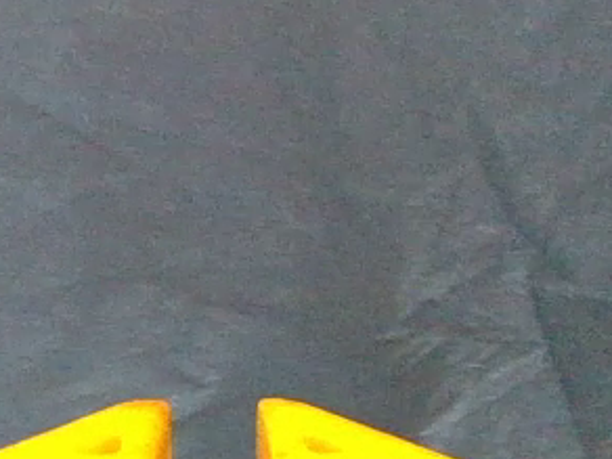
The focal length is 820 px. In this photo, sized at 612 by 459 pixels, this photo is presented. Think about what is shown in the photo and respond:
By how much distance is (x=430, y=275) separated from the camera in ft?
0.60

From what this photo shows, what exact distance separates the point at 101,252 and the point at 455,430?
8.7 centimetres

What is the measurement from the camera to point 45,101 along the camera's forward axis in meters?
0.20

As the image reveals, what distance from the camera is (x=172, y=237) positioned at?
0.19 metres

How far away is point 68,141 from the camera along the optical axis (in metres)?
0.20

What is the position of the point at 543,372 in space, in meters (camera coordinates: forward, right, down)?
(0.178, 0.048, 0.028)

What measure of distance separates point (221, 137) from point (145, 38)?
3.3 centimetres

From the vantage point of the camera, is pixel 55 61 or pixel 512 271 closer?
pixel 512 271

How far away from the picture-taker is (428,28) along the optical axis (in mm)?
188

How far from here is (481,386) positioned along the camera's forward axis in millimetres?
180

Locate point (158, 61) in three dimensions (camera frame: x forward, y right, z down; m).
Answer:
(0.197, -0.037, -0.041)

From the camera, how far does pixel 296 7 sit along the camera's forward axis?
19.3cm

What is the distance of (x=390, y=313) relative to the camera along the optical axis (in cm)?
18.4

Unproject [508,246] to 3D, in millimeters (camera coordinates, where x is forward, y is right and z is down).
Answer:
(181, 42, 3)

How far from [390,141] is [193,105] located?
0.05m

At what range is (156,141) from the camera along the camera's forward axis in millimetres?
194

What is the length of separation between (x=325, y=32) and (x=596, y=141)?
6.4 cm

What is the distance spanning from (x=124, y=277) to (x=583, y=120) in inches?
4.23

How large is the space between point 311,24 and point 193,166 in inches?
1.73
